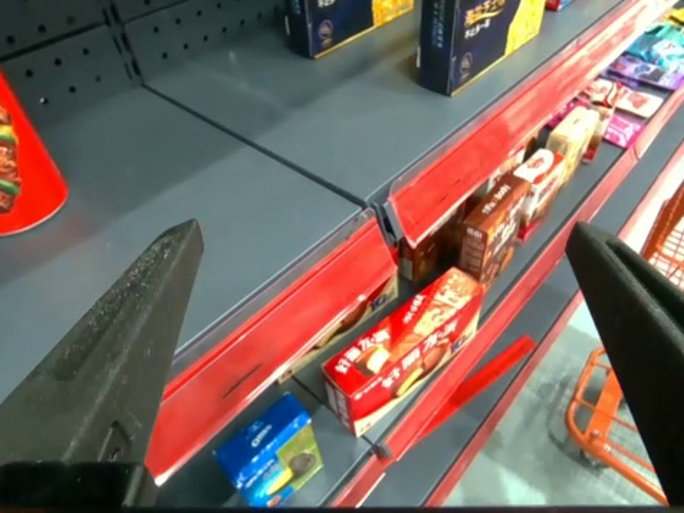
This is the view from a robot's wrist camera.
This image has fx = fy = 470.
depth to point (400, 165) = 33 cm.
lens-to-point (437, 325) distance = 59 cm.
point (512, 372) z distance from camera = 104 cm.
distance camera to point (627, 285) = 10 cm.
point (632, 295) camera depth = 10 cm.
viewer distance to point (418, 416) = 63 cm.
